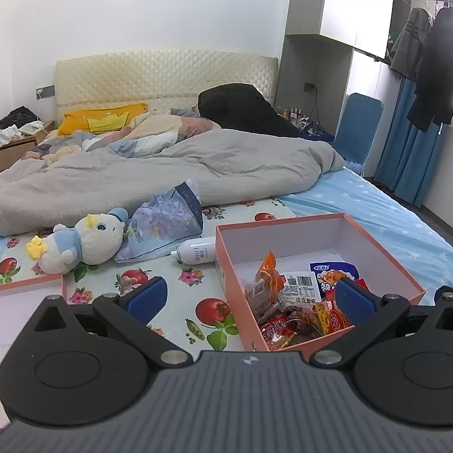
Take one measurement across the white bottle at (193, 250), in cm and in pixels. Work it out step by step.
True size ≈ 5.9 cm
Edges: (192, 239), (195, 265)
Size in the image = √((195 - 192)² + (265 - 239)²) = 26 px
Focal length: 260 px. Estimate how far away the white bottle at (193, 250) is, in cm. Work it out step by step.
Distance from the camera = focal length × true size / size in the image = 260 × 5.9 / 26 = 59.0 cm
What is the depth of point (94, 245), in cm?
49.0
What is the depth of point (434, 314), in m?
0.071
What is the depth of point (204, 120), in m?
1.213
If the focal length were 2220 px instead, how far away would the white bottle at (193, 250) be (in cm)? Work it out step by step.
Distance from the camera = focal length × true size / size in the image = 2220 × 5.9 / 26 = 503.8 cm
